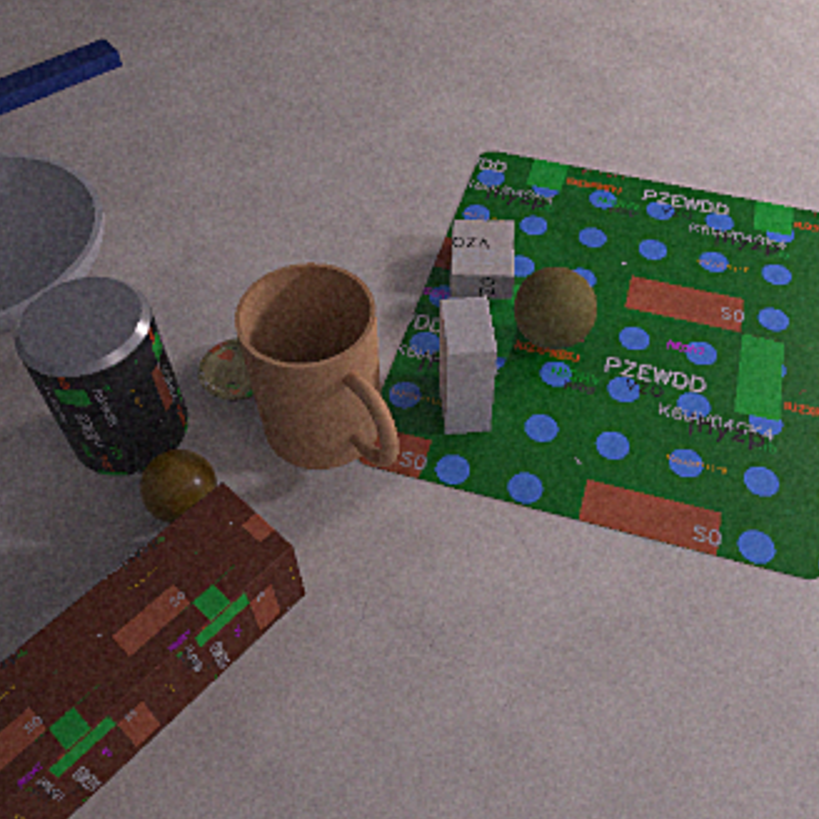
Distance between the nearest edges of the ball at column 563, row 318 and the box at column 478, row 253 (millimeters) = 15
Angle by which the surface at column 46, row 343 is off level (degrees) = 0
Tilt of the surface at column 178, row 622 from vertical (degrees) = 90
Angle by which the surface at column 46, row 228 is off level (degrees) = 31
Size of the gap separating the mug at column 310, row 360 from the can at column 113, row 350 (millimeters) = 47
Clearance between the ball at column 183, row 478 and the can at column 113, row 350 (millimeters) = 12
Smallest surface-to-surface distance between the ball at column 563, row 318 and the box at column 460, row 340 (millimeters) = 36
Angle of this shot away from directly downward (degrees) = 36
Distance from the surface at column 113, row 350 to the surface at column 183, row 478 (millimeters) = 84
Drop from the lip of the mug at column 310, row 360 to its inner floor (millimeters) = 98
